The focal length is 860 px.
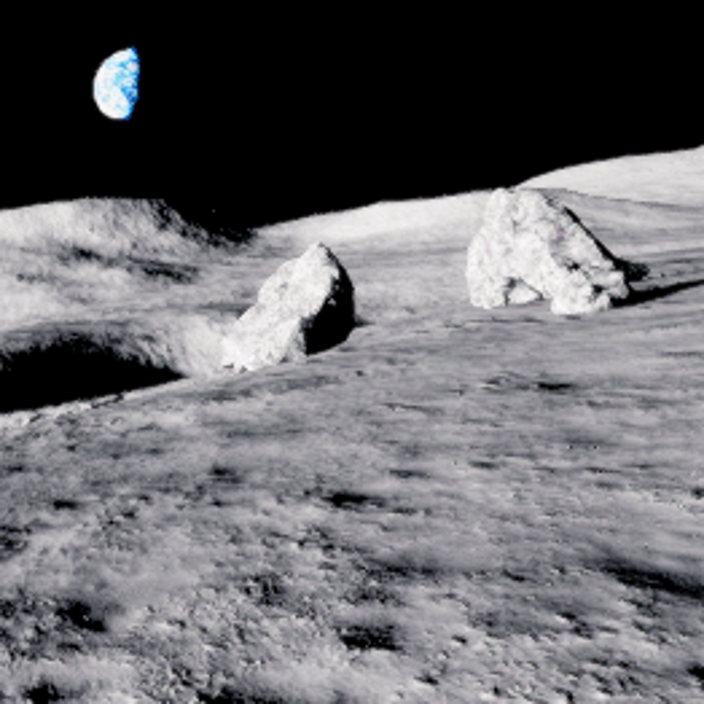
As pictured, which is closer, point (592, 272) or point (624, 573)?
point (624, 573)

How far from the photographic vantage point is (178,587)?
734 centimetres

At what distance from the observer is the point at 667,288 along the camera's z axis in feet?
96.8

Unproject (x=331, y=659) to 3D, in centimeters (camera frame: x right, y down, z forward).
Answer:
(-20, 178, 580)

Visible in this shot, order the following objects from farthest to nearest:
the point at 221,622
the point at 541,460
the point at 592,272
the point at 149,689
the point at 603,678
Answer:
the point at 592,272 → the point at 541,460 → the point at 221,622 → the point at 149,689 → the point at 603,678

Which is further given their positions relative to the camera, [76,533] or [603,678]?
[76,533]

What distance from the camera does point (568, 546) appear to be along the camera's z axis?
7.33 metres

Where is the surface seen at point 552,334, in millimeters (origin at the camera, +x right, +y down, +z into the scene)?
(4281, -596, 21267)

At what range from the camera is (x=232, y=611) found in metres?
6.72

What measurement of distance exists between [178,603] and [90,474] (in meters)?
6.16

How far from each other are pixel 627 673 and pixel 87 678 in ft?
10.4

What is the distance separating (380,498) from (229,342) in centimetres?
3479

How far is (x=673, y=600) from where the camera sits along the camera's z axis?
6.22 meters

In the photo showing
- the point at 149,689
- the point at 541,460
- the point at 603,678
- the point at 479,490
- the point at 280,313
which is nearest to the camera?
the point at 603,678

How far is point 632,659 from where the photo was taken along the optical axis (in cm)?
550

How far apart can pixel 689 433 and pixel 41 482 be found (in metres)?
8.30

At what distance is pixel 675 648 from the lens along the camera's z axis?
5.58m

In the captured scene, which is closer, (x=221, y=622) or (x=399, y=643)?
(x=399, y=643)

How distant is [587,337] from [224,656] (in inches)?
581

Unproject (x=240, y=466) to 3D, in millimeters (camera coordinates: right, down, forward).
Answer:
(-1534, 1423, 11702)

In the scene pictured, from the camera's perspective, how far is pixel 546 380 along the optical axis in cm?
1508

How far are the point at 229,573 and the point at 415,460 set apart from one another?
3.65 m

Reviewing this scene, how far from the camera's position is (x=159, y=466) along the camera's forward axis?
12439 millimetres
